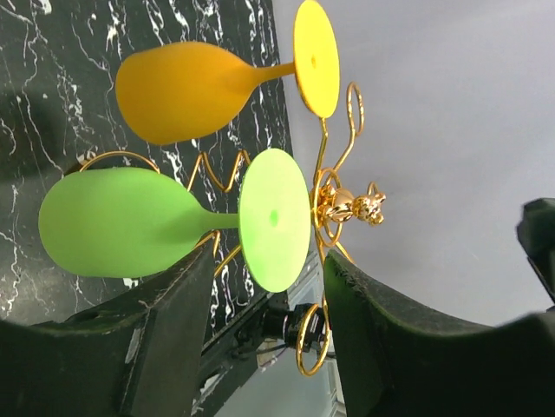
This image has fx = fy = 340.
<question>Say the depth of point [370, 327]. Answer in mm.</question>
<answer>75 mm</answer>
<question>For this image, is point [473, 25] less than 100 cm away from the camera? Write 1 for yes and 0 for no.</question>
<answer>1</answer>
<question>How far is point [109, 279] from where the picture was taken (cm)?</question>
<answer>42.9 cm</answer>
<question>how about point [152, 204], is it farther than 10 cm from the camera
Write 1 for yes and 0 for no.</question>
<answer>1</answer>
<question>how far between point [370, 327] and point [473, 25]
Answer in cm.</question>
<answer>77.6 cm</answer>
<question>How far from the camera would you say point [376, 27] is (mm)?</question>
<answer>725 mm</answer>
